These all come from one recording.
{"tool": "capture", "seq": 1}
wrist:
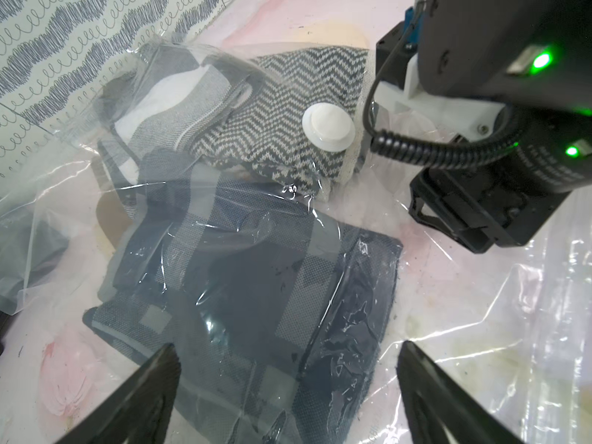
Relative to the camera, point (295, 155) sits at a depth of 255 millimeters.
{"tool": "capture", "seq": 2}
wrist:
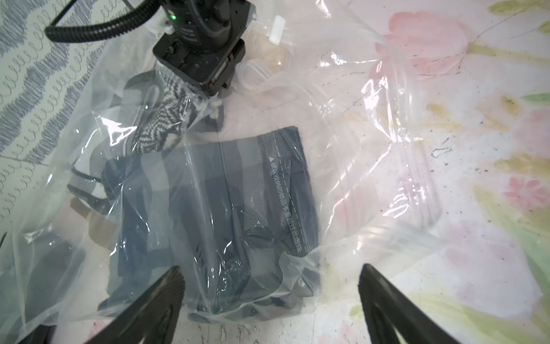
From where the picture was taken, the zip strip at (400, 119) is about 228 millimeters away.
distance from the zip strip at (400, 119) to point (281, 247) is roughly 201 millimeters
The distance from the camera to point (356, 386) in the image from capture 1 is 224 millimeters.
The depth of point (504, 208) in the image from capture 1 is 146 millimeters.
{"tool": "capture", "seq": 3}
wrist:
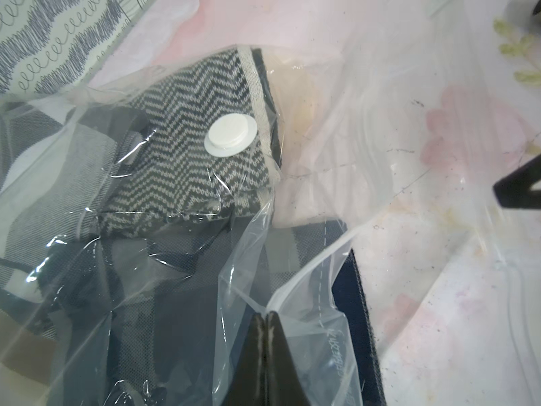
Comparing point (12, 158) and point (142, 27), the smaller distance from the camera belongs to point (12, 158).
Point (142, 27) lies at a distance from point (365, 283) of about 474 millimeters.
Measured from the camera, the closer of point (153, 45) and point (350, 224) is point (350, 224).
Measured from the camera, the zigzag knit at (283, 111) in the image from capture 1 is 274 millimeters away.
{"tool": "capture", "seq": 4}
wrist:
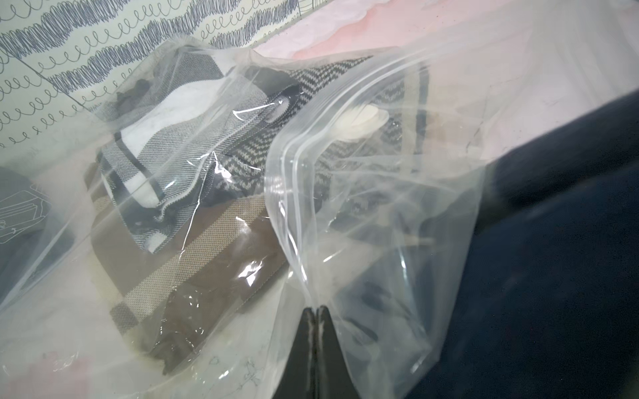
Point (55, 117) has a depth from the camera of 360 millimeters.
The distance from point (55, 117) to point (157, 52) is 190 millimeters.
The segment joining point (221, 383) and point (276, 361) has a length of 55 millimeters.
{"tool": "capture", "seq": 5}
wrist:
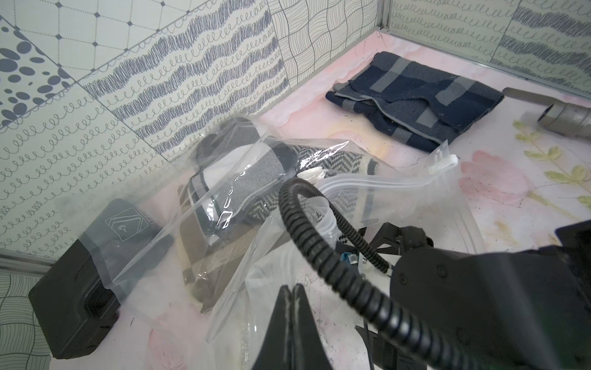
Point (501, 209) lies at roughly 338 millimeters from the camera.
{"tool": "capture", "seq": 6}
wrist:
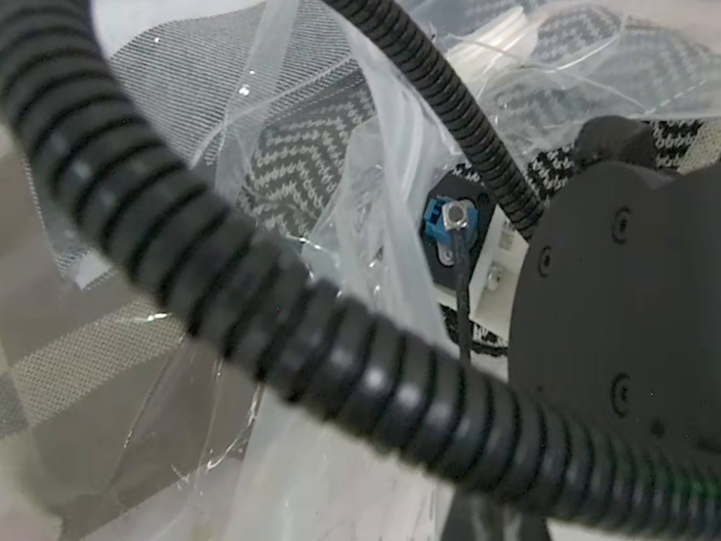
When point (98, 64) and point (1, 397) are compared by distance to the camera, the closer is point (98, 64).
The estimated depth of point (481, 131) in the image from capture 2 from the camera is 197 millimeters.
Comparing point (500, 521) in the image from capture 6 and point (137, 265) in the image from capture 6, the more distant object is point (500, 521) in the image from capture 6.
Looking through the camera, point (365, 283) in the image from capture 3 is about 237 millimeters away.
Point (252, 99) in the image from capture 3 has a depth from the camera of 232 millimeters.
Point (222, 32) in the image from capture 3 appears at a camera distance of 330 millimeters.
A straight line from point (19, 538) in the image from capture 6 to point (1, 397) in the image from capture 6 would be 69 millimeters long.
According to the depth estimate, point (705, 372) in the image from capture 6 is 90 millimeters from the camera.
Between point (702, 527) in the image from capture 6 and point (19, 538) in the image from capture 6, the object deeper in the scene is point (19, 538) in the image from capture 6.
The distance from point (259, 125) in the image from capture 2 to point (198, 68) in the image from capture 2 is 123 millimeters.
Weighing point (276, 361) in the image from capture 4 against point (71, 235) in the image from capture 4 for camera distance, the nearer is point (276, 361) in the image from capture 4.
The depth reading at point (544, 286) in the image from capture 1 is 212 millimeters.
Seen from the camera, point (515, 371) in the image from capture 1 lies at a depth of 201 millimeters.
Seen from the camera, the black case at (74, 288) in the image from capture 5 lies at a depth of 397 millimeters.
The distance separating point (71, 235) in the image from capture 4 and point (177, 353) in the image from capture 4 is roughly 235 millimeters.
